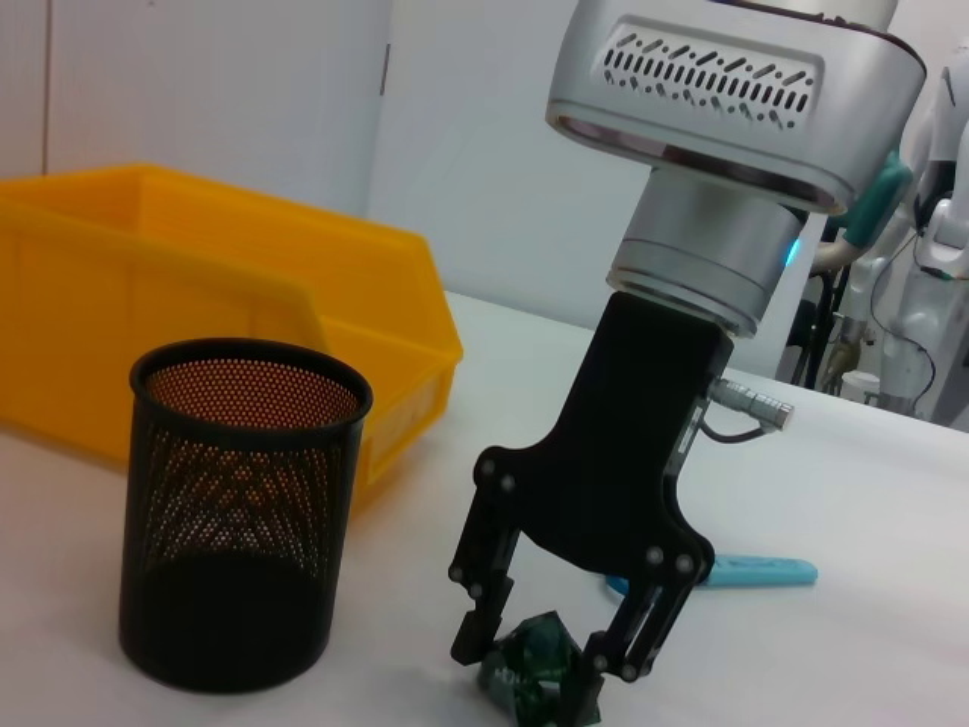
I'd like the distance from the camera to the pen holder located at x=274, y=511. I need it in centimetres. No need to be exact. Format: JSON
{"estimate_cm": 31}
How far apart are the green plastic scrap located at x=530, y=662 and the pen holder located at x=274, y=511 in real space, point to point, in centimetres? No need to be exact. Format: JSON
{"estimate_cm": 11}
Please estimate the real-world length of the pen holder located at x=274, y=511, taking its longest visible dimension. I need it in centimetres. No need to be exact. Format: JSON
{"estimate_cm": 13}
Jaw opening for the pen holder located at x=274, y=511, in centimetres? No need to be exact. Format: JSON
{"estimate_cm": 7}
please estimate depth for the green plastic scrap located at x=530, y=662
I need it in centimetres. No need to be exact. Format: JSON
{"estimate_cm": 33}
